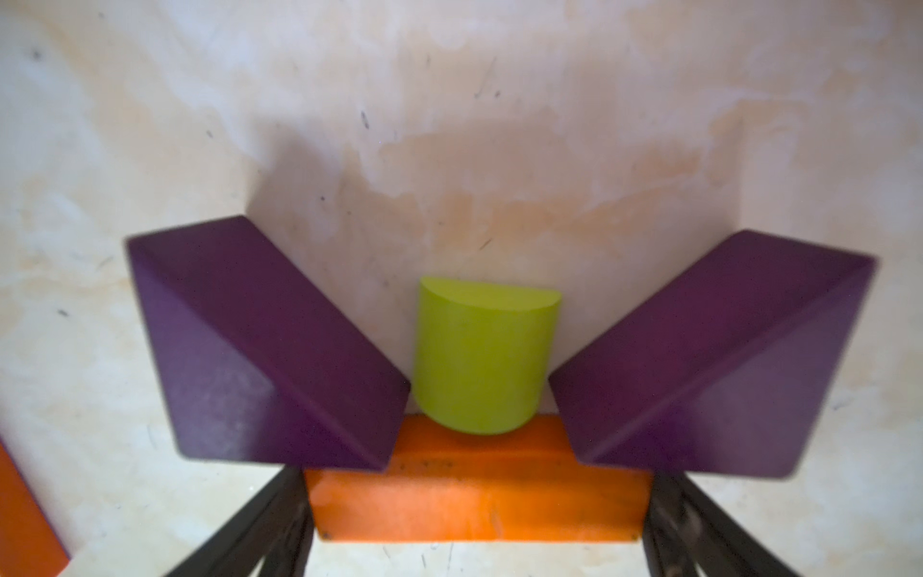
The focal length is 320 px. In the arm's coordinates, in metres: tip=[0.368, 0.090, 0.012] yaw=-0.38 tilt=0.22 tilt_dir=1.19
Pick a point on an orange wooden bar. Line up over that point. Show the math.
Orange wooden bar: at (475, 500)
Going straight down, the gripper lands at: (464, 470)
Offset right in the picture ≈ 0.003 m
Offset up in the picture ≈ 0.004 m
Picture right, in the arm's axes = (cos(yaw), sin(yaw)) = (cos(-0.38), sin(-0.38)) = (0.929, -0.371)
Picture up, in the arm's axes = (-sin(yaw), cos(yaw)) = (0.371, 0.929)
Move = offset right × picture right + offset up × picture up = 0.003 × (0.929, -0.371) + 0.004 × (0.371, 0.929) = (0.004, 0.003) m
Goal = tip + move = (0.368, 0.090) + (0.004, 0.003) = (0.372, 0.093) m
Length of the move = √(0.004² + 0.003²) = 0.005 m
Lined up to begin with (within 0.02 m)? 0.005 < 0.02, so yes
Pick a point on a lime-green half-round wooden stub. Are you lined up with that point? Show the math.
Lime-green half-round wooden stub: at (479, 354)
Going straight down, the gripper lands at: (464, 470)
Offset right in the picture ≈ 0.003 m
Offset up in the picture ≈ 0.042 m
Picture right, in the arm's axes = (cos(yaw), sin(yaw)) = (cos(-0.38), sin(-0.38)) = (0.929, -0.371)
Picture up, in the arm's axes = (-sin(yaw), cos(yaw)) = (0.371, 0.929)
Move = offset right × picture right + offset up × picture up = 0.003 × (0.929, -0.371) + 0.042 × (0.371, 0.929) = (0.018, 0.038) m
Goal = tip + move = (0.368, 0.090) + (0.018, 0.038) = (0.386, 0.128) m
Length of the move = √(0.018² + 0.038²) = 0.042 m
Lined up (within 0.02 m)? 0.042 ≥ 0.02, so no
